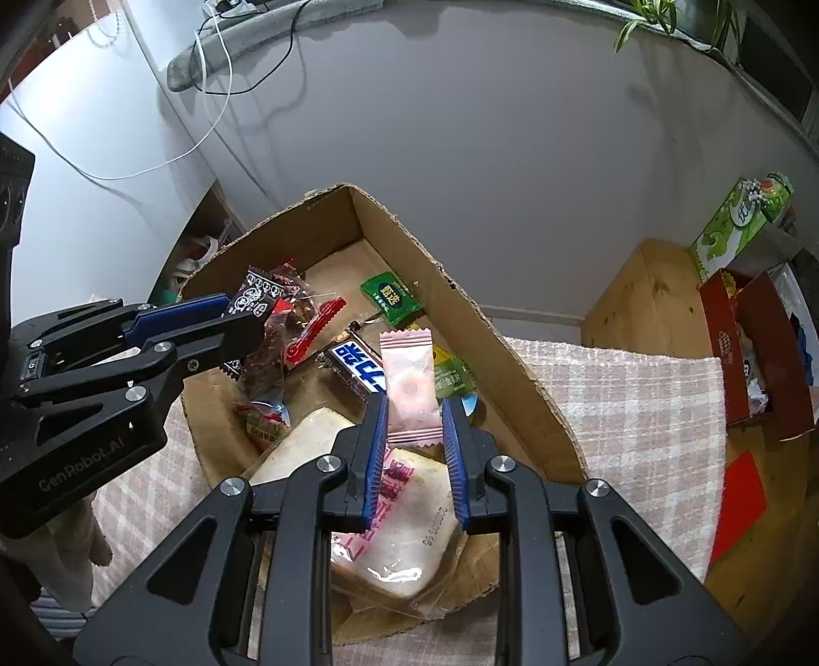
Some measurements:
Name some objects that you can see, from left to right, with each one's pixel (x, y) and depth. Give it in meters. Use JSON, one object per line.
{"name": "packaged white bread", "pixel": [315, 436], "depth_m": 0.158}
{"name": "cardboard box", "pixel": [341, 237], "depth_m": 0.249}
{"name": "green snack packet", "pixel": [397, 303], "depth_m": 0.220}
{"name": "packaged white bread", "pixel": [414, 525], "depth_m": 0.120}
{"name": "green snack packet", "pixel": [452, 377], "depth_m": 0.191}

